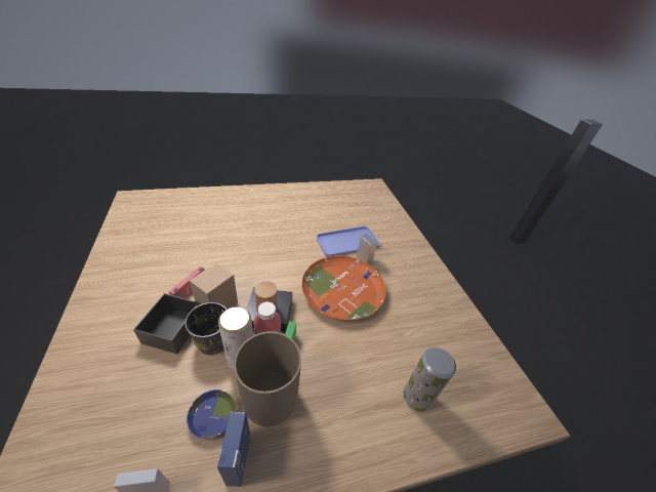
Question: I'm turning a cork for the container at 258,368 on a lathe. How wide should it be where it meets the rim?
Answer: 9.4 centimetres

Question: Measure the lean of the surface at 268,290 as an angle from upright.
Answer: 89°

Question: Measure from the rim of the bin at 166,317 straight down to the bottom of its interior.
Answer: 4.4 centimetres

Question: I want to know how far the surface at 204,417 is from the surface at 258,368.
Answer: 11.2 centimetres

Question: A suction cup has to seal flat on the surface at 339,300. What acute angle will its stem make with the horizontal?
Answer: 90°

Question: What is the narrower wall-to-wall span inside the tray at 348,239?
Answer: 8.9 centimetres

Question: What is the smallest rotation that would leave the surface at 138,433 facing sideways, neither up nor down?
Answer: 90°

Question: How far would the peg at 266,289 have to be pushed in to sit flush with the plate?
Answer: 6.3 centimetres

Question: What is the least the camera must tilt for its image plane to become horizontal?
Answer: 49°

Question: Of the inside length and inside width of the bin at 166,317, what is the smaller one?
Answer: 7.4 centimetres

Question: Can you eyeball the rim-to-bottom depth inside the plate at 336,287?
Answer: 1.8 centimetres

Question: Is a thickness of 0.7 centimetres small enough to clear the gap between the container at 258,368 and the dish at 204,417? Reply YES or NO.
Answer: YES

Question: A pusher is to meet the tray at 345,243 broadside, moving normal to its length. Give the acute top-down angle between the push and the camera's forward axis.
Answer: 21°

